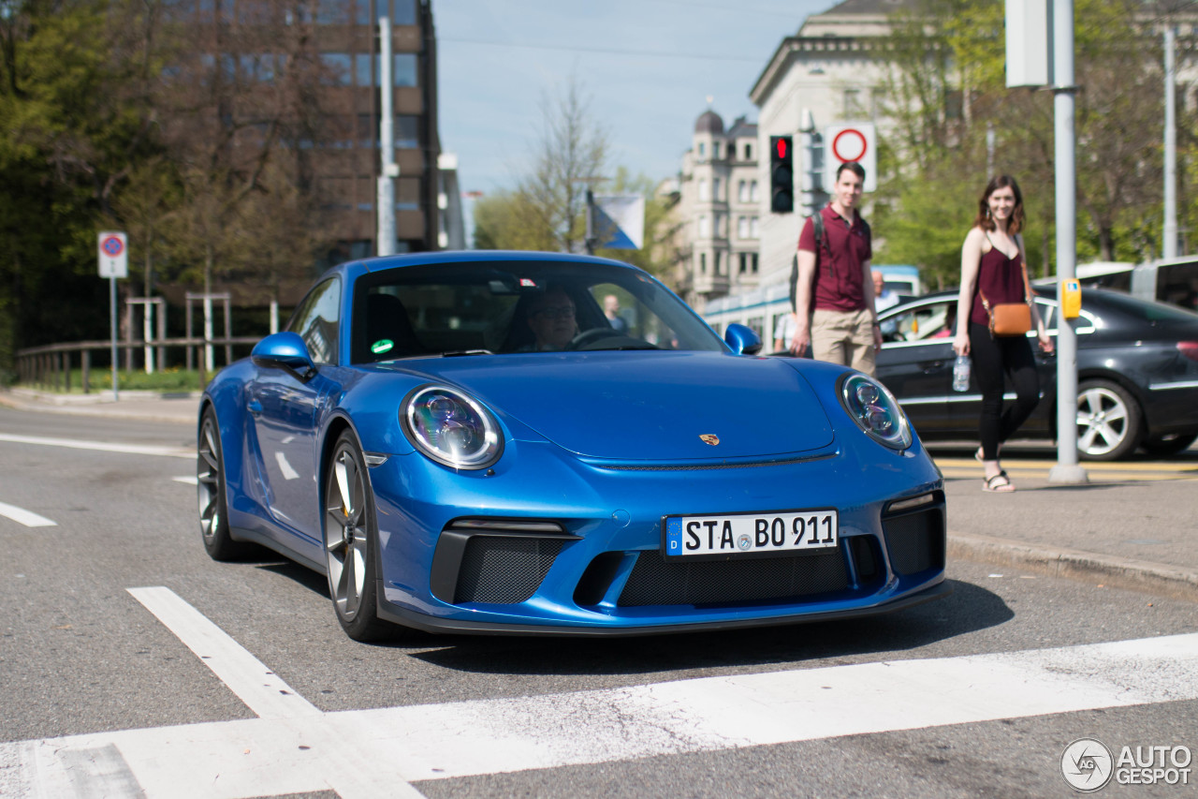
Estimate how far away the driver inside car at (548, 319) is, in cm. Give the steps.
Endpoints: (552, 287), (552, 351)
Actual span ≈ 24.3 cm
Apparent span = 351 − 287 = 64 px
Focal length ≈ 1320 px
Depth = focal length × actual span / apparent span = 1320 × 24.3 / 64 = 501.2 cm
